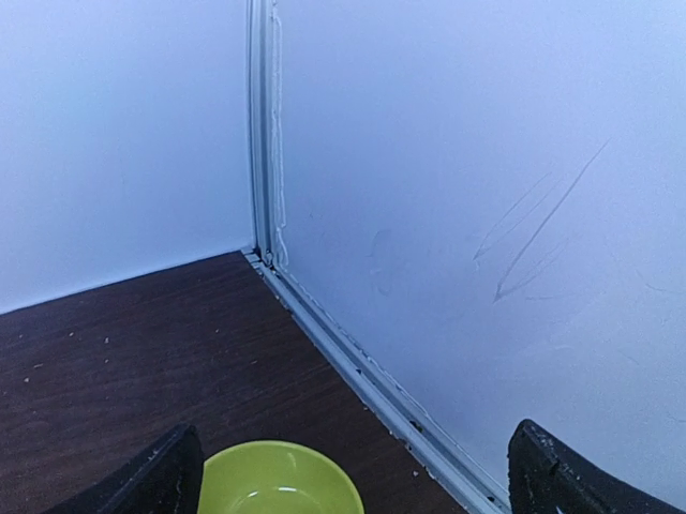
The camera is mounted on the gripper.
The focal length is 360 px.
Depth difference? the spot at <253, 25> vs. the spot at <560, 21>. 28.0 cm
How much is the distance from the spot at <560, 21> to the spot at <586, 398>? 23.3 cm
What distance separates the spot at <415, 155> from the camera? 28.5 cm
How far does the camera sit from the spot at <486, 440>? 27.2 cm
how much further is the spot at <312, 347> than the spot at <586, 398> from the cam 18.3 cm
